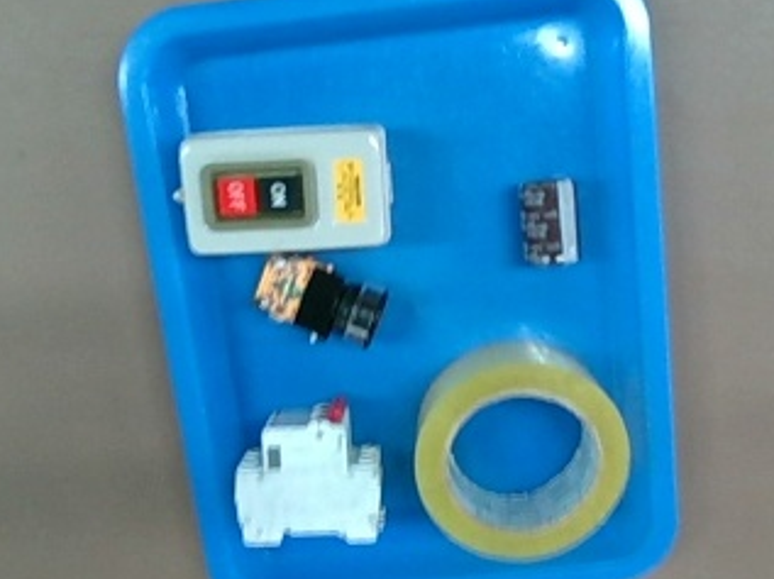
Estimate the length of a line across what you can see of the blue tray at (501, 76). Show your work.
True size ≈ 26.1 cm
Opposite edges: (161, 321), (663, 262)
Size in pixels = √((663 − 161)² + (321 − 262)²) = 505 px
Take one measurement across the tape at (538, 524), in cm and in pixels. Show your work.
True size ≈ 11.1 cm
Opposite edges: (441, 529), (591, 379)
Size in pixels = √((591 − 441)² + (529 − 379)²) = 212 px
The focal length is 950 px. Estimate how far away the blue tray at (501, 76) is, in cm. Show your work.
Distance = focal length × true size / size in pixels = 950 × 26.1 / 505 = 49.1 cm
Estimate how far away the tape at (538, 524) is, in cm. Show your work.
Distance = focal length × true size / size in pixels = 950 × 11.1 / 212 = 49.7 cm
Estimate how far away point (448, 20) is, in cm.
47.4
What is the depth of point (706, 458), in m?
0.544
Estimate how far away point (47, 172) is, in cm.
50.4
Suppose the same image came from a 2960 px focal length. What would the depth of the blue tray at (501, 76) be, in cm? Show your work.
Distance = focal length × true size / size in pixels = 2960 × 26.1 / 505 = 153.0 cm
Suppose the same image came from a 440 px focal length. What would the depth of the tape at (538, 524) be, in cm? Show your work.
Distance = focal length × true size / size in pixels = 440 × 11.1 / 212 = 23.0 cm
